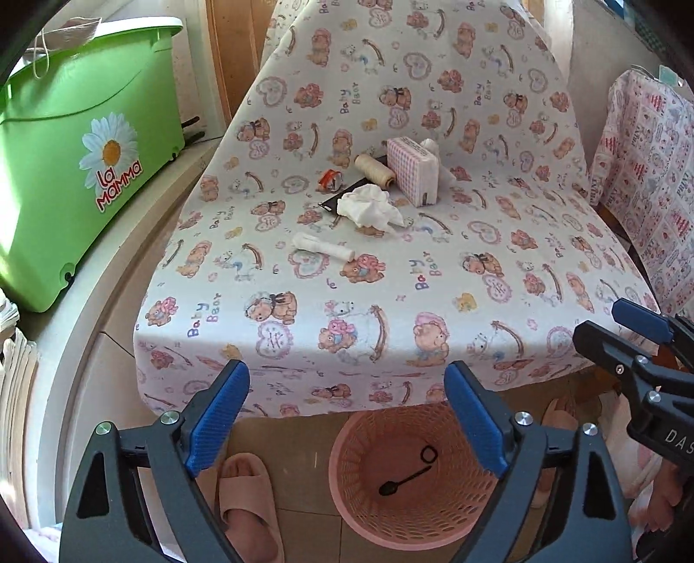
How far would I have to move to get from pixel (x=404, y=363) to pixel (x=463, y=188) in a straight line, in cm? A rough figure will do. 23 centimeters
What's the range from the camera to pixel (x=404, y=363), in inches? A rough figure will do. 6 inches
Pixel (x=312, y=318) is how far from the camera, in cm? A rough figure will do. 17 centimeters
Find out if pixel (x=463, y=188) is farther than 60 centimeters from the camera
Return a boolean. false
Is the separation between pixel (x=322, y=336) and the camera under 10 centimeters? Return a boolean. false
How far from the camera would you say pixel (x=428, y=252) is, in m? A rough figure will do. 0.21 meters
